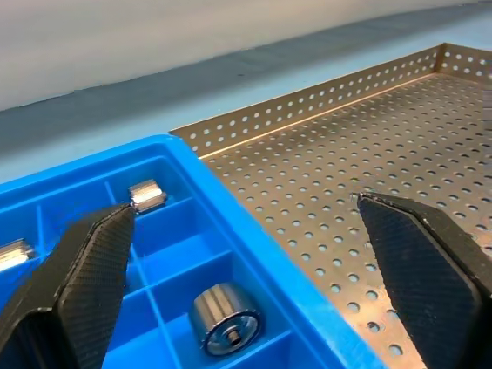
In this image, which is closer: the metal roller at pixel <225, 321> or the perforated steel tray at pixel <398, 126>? metal roller
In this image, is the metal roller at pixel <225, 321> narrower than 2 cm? No
